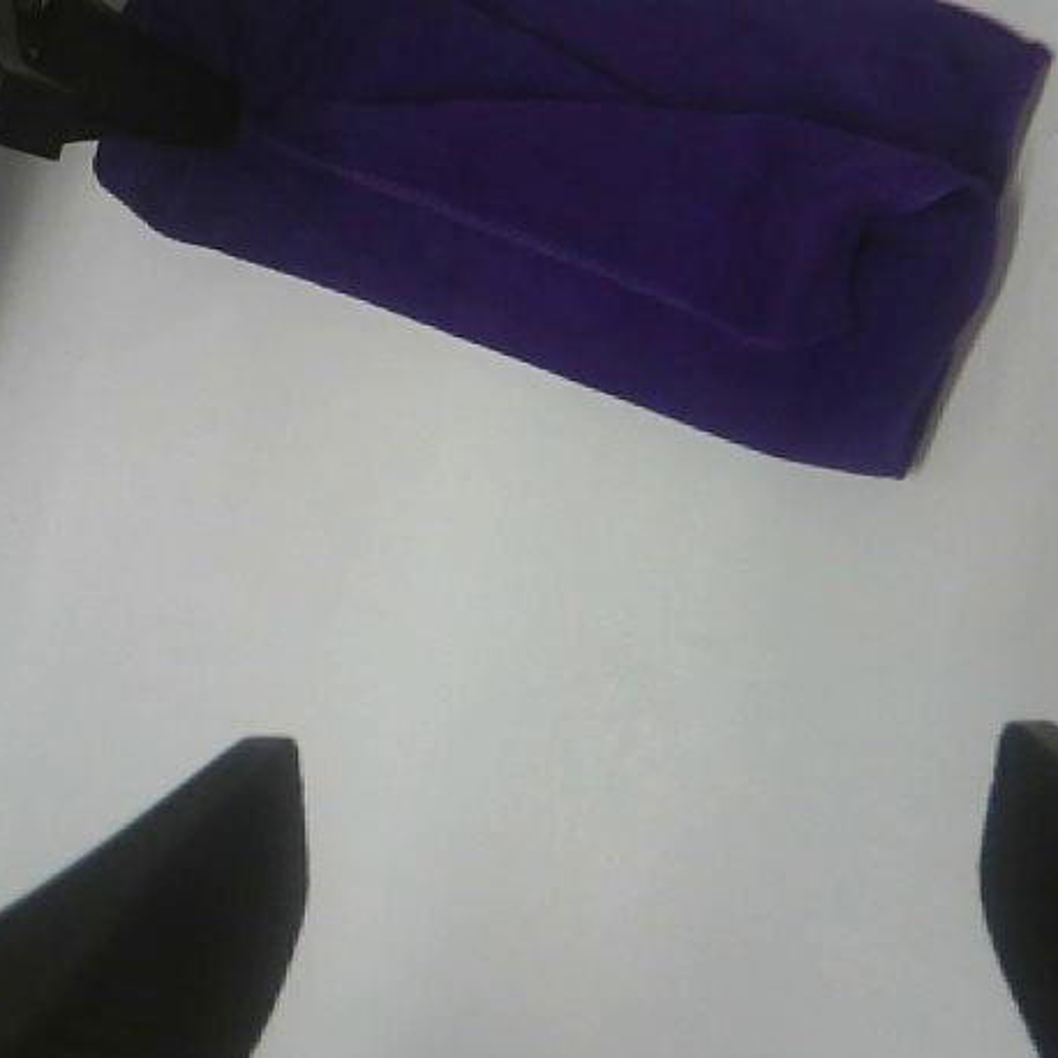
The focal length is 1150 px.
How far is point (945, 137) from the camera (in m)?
0.34
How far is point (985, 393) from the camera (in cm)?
35.3
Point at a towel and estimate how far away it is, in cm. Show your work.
Position in the image: (594, 220)
Edges: (246, 99), (1003, 259)
Apparent size = √((1003 − 246)² + (259 − 99)²) = 774 px
True size ≈ 26.1 cm
Distance from the camera = focal length × true size ÷ apparent size = 1150 × 26.1 ÷ 774 = 38.8 cm
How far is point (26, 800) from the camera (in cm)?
44.5
